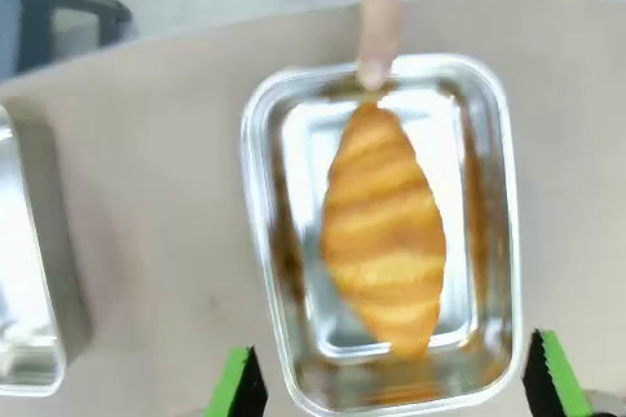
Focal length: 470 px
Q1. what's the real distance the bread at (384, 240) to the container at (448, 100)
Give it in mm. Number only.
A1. 92

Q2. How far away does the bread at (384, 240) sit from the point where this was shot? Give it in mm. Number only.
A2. 236

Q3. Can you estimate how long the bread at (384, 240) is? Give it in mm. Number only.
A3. 127

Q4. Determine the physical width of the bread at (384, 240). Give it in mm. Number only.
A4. 63

